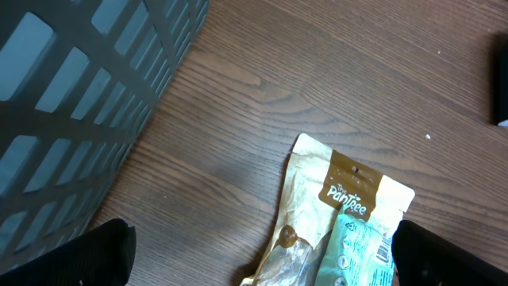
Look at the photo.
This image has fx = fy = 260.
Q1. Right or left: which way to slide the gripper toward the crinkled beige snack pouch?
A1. right

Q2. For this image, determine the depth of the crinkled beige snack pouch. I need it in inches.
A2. approximately 11.1 inches

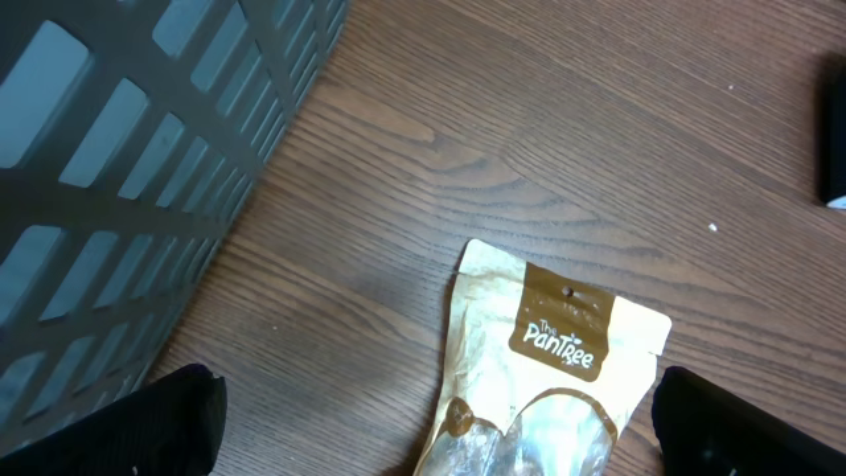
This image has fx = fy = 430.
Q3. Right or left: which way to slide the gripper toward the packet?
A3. right

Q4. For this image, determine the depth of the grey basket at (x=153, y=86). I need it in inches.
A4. approximately 4.4 inches

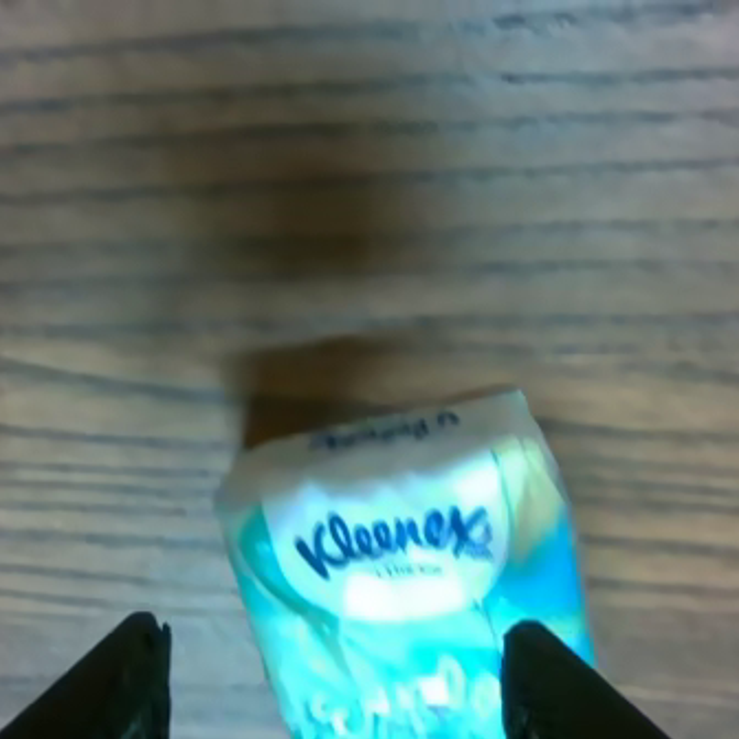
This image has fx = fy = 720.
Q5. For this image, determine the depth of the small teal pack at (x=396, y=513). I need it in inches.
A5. approximately 4.2 inches

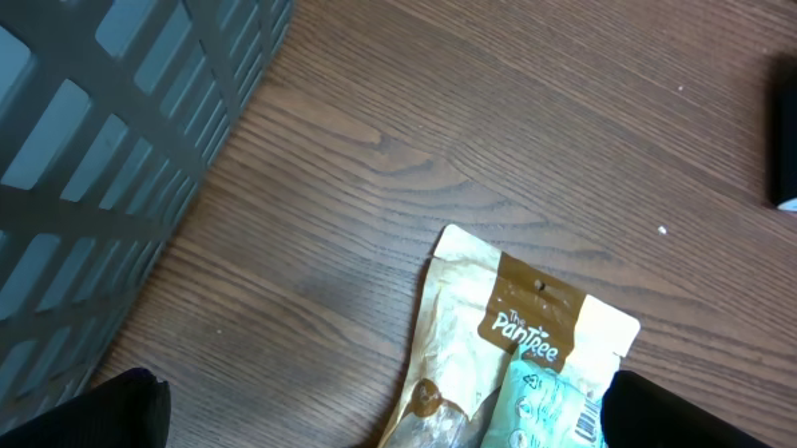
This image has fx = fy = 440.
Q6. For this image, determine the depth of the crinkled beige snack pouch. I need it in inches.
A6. approximately 11.0 inches

